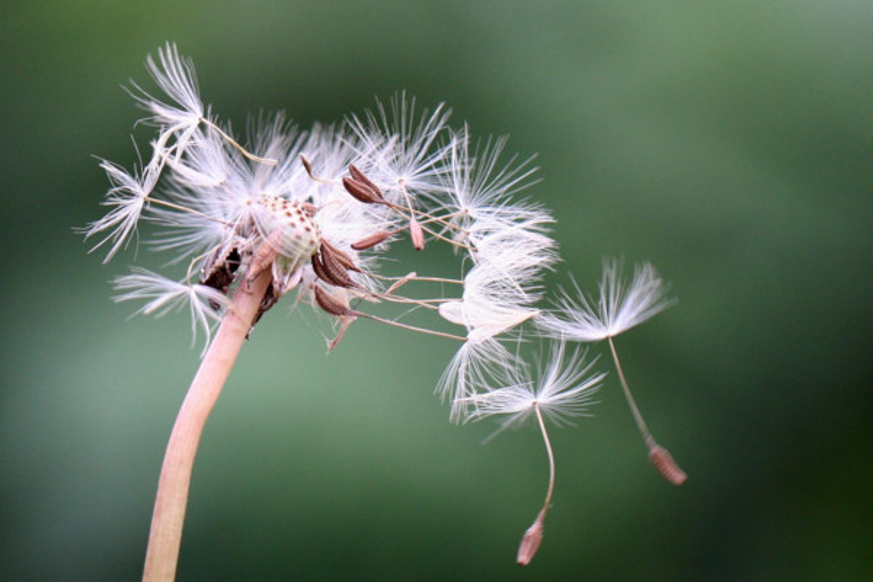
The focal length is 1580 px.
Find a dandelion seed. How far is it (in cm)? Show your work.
Location: (540, 405)
Endpoints: (517, 559), (555, 344)
Size in the image = √((555 − 517)² + (559 − 344)²) = 218 px
Actual size ≈ 1.6 cm
Distance from the camera = focal length × actual size ÷ size in the image = 1580 × 1.6 ÷ 218 = 11.6 cm
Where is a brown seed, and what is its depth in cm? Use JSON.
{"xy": [531, 540], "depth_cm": 9.8}
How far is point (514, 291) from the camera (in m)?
0.112
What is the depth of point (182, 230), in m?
0.121
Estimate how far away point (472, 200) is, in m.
0.123
